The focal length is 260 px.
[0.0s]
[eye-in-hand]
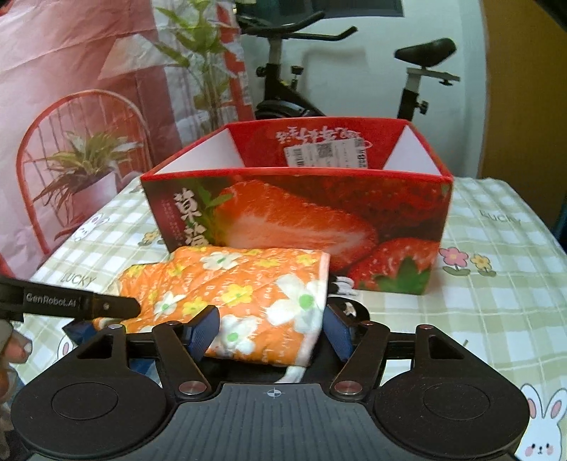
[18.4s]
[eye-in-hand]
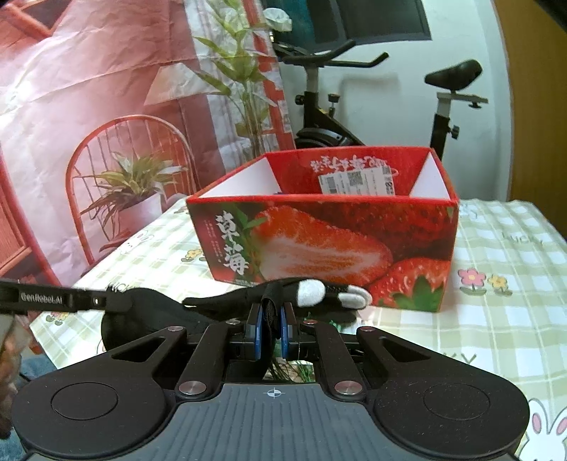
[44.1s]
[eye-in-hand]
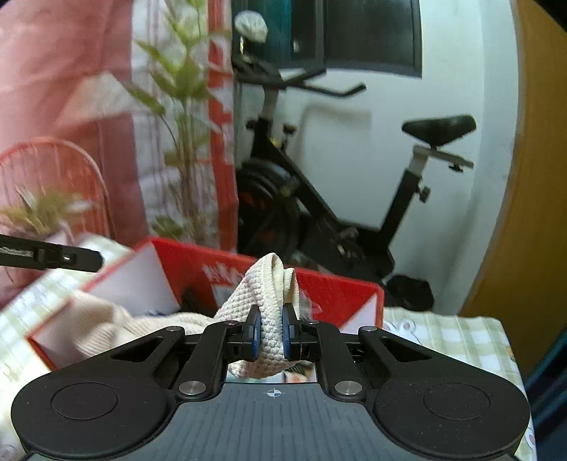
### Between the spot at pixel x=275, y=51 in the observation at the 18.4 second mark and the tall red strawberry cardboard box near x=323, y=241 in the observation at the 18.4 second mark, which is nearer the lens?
the tall red strawberry cardboard box near x=323, y=241 in the observation at the 18.4 second mark

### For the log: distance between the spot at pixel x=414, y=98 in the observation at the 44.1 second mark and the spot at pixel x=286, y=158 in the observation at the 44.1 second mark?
23.6 in

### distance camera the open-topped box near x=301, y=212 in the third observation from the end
8.9 in

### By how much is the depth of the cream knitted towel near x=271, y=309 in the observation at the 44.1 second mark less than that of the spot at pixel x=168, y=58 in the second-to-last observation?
19.1 in

